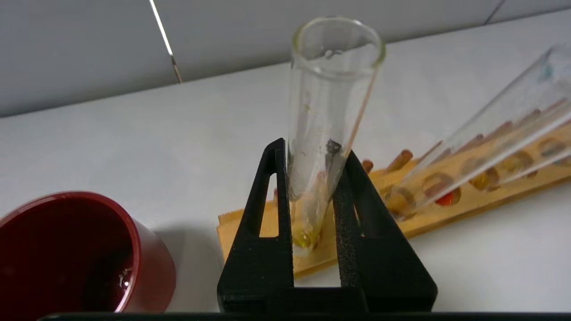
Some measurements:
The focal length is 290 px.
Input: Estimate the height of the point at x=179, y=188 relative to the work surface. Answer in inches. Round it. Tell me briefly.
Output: It's 0 inches up.
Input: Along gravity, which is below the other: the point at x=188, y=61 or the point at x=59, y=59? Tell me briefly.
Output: The point at x=188, y=61 is lower.
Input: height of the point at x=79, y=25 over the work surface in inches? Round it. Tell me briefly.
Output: It's 3 inches up.
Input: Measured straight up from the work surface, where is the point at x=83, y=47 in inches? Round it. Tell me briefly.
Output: It's 2 inches up.
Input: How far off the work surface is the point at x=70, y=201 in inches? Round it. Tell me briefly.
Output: Its height is 3 inches.
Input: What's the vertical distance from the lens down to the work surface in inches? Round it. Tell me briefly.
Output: The camera is at 10 inches.
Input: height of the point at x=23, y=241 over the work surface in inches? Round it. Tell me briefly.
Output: It's 3 inches up.
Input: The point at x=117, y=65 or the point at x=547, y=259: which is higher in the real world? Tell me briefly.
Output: It's the point at x=117, y=65.
